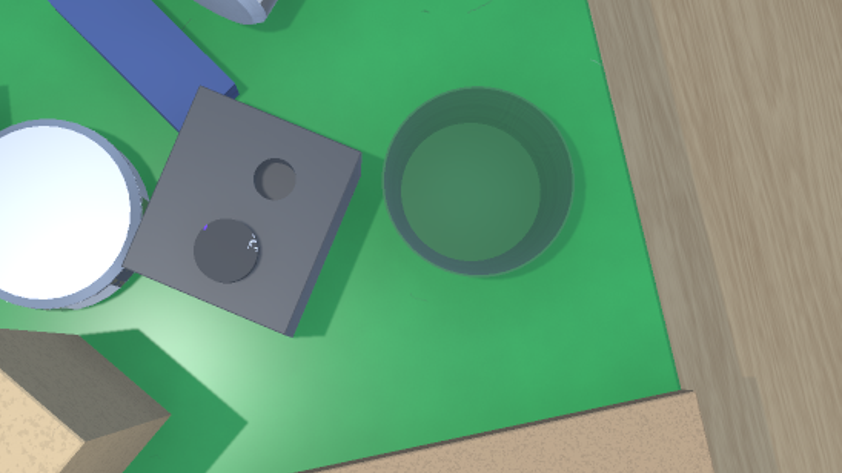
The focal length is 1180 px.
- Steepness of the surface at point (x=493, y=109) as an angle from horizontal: 75°
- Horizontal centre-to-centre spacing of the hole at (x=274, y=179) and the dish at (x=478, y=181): 8.8 cm
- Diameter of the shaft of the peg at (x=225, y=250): 2.6 cm
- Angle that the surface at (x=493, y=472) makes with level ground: 0°
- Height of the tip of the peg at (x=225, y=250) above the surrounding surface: 0.6 cm
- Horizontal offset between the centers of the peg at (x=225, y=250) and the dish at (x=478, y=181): 11.2 cm
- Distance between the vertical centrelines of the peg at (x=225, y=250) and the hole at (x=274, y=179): 3.6 cm
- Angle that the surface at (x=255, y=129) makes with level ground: 0°
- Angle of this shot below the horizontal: 83°
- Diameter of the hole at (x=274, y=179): 1.8 cm
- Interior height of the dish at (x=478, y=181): 3.3 cm
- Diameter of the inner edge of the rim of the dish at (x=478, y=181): 8.3 cm
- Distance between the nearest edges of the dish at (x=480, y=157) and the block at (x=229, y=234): 1.0 cm
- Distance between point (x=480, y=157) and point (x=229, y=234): 13.7 cm
